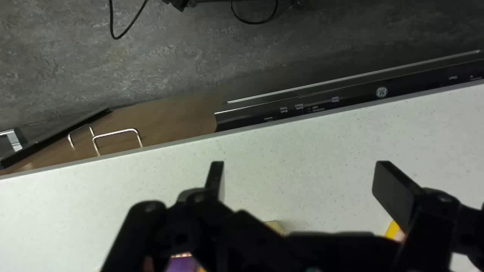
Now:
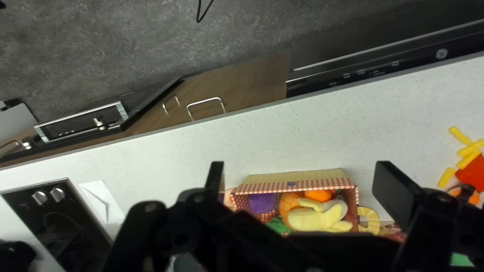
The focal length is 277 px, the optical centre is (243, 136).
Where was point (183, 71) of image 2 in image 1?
[114, 101]
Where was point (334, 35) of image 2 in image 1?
[274, 73]
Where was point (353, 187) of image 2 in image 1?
hidden
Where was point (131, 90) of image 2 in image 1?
[47, 119]
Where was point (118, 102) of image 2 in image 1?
[11, 131]
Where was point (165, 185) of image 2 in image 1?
[49, 244]
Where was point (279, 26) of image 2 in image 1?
[222, 62]
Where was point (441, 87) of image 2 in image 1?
[384, 128]
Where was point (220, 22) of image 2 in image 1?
[158, 52]
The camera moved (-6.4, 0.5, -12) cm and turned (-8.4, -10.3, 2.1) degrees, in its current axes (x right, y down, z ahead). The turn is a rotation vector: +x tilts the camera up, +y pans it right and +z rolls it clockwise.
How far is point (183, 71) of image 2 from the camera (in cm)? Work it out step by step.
In image 1: (114, 101)
Lens distortion: small
With the camera's turn undone = (114, 101) rotated by (8.4, 10.3, -2.1) degrees = (166, 66)
Disparity in x = 166 − 183 = -17 px
Pixels from centre = 166 − 243 = -77 px
Depth = (focal length × move right − pixels from centre × move ahead) / disparity = (277 × (-6.4) − (-77) × (-12)) / (-17) = (-1772.8 − 924) / (-17) = -2696.8 / (-17) = 158.6 cm
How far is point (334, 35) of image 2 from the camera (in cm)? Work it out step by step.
In image 1: (274, 73)
Lens distortion: small
With the camera's turn undone = (274, 73) rotated by (8.4, 10.3, -2.1) degrees = (326, 23)
Disparity in y = 23 − 35 = -12 px
Pixels from centre = 23 − 136 = -113 px
Depth = (focal length × move down − pixels from centre × move ahead) / disparity = (277 × 0.5 − (-113) × (-12)) / (-12) = (138.5 − 1356) / (-12) = -1217.5 / (-12) = 101.5 cm
